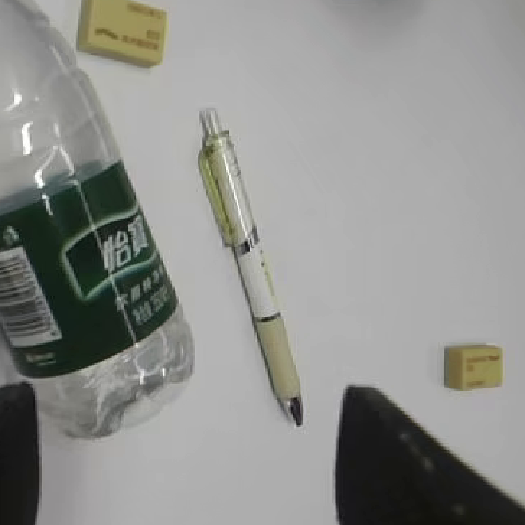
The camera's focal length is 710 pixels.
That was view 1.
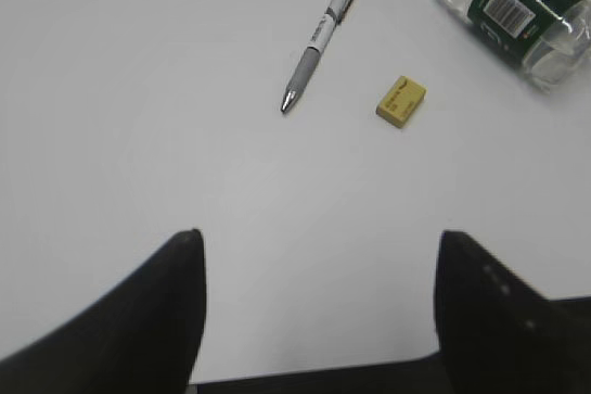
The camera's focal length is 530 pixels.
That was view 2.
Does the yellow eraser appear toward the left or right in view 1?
left

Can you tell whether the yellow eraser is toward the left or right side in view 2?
right

